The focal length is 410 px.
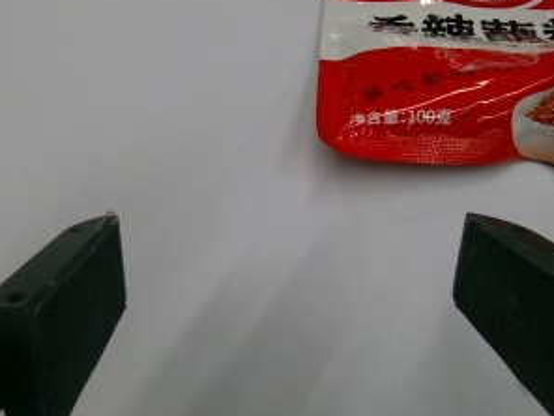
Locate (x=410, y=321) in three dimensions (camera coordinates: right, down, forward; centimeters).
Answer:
(4.4, 3.8, 13.8)

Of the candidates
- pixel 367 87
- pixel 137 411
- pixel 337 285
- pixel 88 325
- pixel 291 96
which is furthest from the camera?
pixel 291 96

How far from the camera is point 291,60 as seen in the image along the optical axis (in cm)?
20.5

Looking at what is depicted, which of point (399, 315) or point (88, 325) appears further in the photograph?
point (399, 315)

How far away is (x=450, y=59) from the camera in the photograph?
17.4 centimetres

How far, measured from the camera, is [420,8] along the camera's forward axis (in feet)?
0.73

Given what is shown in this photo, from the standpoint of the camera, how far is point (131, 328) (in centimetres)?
13.4

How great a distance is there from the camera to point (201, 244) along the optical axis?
0.15 metres

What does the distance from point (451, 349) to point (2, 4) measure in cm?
29.2

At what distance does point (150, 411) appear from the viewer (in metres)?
0.12

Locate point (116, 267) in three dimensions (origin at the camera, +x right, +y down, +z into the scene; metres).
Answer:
(-0.036, 0.013, 0.089)

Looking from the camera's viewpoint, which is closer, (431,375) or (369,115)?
(431,375)

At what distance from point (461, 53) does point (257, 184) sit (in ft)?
0.34

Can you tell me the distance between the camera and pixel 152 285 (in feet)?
0.47

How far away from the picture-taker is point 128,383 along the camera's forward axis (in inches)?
4.94

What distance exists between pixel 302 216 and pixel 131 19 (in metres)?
0.16

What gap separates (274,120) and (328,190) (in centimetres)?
4.3

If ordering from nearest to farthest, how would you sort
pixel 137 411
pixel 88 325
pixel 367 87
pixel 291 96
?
pixel 88 325 < pixel 137 411 < pixel 367 87 < pixel 291 96

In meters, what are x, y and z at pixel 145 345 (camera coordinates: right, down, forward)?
(-0.044, 0.046, 0.131)

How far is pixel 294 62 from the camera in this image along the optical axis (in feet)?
0.67

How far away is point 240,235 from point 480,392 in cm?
9.2

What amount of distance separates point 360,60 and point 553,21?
0.351 feet
